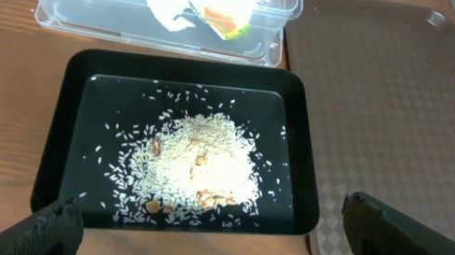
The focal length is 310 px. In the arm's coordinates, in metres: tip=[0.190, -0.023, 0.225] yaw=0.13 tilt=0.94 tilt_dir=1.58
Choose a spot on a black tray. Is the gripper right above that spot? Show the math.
Black tray: at (110, 77)
Where the gripper would land: (166, 242)
Gap right in the picture ≈ -0.080 m
Gap up in the picture ≈ 0.180 m
Picture right, in the arm's axes = (cos(yaw), sin(yaw)) = (cos(0.13), sin(0.13)) = (0.992, 0.130)
Picture up, in the arm's axes = (-sin(yaw), cos(yaw)) = (-0.130, 0.992)
Move = gap right * picture right + gap up * picture up = -0.080 * (0.992, 0.130) + 0.180 * (-0.130, 0.992) = (-0.103, 0.168) m
Goal = tip + move = (0.190, -0.023) + (-0.103, 0.168) = (0.087, 0.145) m
Distance to move = sqrt((-0.103)^2 + 0.168^2) = 0.197 m
Lined up (within 0.02 m)? 0.197 >= 0.02, so no
